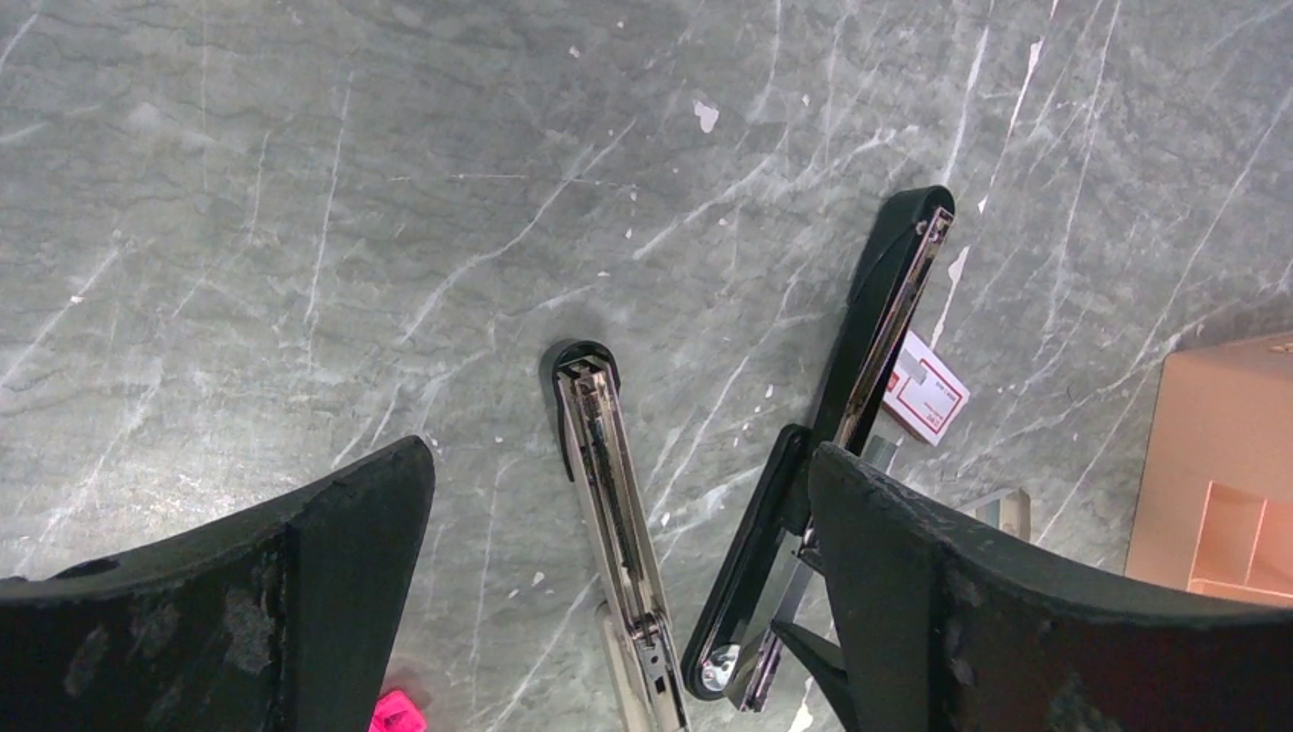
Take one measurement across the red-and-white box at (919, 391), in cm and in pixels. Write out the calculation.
True size ≈ 4.1 cm
Edges: (895, 416), (944, 366)
Apparent size = √((944 − 895)² + (416 − 366)²) = 70 px
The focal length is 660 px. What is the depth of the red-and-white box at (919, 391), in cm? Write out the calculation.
Distance = focal length × true size ÷ apparent size = 660 × 4.1 ÷ 70 = 38.7 cm
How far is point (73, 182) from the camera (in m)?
0.21
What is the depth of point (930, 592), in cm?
8.4
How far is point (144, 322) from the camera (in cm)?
22.3
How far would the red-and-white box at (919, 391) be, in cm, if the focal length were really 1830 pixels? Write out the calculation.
Distance = focal length × true size ÷ apparent size = 1830 × 4.1 ÷ 70 = 107.2 cm
